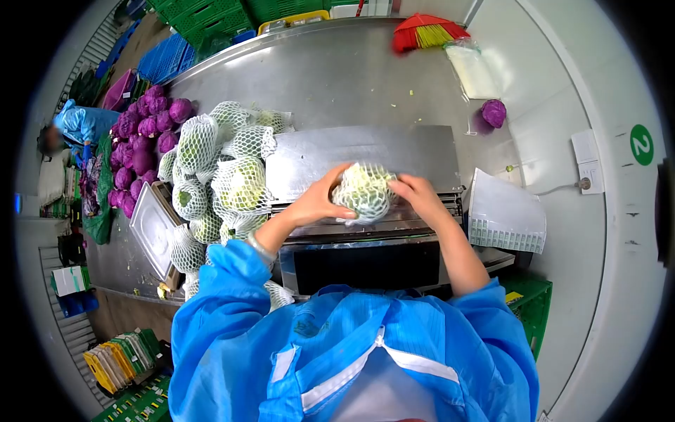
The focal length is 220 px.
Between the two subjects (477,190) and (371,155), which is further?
(477,190)

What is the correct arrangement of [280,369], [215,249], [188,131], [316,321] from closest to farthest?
[280,369]
[316,321]
[215,249]
[188,131]

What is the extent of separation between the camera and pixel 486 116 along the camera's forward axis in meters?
0.602

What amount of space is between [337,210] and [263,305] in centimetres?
22.3

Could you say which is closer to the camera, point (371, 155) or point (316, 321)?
point (316, 321)

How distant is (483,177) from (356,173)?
1.792 feet

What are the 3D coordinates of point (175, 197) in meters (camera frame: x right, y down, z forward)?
(-0.474, -0.043, 0.478)

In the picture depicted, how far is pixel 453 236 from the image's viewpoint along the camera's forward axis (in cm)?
33.4

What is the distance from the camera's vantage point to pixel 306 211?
36.0cm

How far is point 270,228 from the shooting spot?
0.370 m

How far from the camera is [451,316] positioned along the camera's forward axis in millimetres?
275

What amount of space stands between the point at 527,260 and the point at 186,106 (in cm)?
157.7

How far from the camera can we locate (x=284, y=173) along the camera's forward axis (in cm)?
50.7

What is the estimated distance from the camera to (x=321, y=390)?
0.460 ft

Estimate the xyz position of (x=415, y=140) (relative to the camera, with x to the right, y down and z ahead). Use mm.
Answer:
(183, -182, 498)

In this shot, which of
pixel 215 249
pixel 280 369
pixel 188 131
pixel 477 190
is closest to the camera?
pixel 280 369

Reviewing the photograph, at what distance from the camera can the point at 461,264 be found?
1.082 feet

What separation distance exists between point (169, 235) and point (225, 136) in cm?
36.4

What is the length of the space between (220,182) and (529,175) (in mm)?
1098

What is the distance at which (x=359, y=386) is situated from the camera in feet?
0.566

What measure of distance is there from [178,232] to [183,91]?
687mm

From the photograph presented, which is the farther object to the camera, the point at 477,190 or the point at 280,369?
the point at 477,190

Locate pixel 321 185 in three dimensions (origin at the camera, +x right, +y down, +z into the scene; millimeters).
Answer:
(-36, -48, 379)
